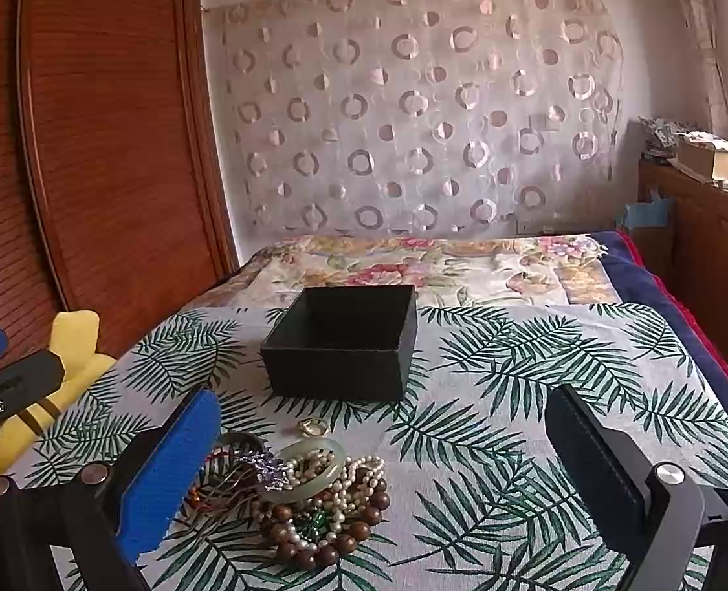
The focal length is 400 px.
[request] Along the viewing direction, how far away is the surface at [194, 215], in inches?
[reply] Looks like 53.0in.
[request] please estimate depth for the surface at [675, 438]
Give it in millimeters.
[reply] It's about 229mm away.
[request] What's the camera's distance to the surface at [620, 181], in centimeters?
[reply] I'd say 181.3cm.
